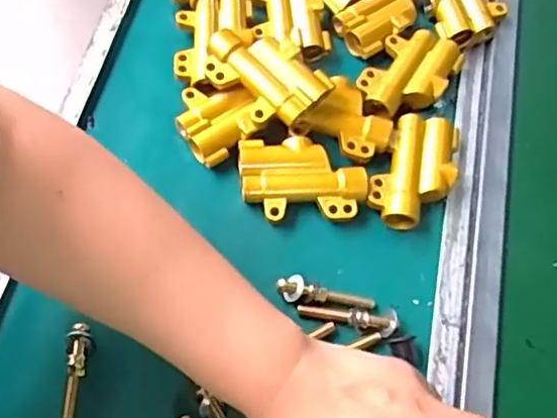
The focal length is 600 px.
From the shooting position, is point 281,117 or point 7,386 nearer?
point 7,386

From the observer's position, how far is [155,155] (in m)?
0.430

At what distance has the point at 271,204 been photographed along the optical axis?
0.404 metres

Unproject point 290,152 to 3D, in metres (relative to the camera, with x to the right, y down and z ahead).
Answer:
(0.008, -0.038, 0.416)

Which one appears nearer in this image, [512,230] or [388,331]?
[388,331]

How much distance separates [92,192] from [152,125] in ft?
0.566

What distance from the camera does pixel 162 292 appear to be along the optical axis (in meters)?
0.278

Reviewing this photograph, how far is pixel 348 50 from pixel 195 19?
0.405 feet

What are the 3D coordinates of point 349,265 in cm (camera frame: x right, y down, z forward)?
(4.8, 3.8, 41.2)

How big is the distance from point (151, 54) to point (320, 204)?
0.173 metres

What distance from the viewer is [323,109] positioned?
0.432 meters

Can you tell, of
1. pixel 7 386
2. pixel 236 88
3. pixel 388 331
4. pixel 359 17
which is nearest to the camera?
pixel 7 386

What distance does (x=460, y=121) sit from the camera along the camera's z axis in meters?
0.468

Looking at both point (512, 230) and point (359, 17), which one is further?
point (359, 17)

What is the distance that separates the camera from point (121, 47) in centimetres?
45.7

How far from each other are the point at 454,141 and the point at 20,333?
0.322 m

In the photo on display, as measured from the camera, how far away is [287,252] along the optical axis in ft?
1.341

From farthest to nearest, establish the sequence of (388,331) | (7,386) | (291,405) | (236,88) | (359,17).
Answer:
(359,17) > (236,88) > (388,331) > (7,386) > (291,405)

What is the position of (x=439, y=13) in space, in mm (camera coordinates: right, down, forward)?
(129, -158, 499)

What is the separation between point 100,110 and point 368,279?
0.222m

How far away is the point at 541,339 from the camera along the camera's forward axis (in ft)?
1.320

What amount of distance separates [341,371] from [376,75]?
241 mm

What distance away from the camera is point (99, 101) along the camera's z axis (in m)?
0.427
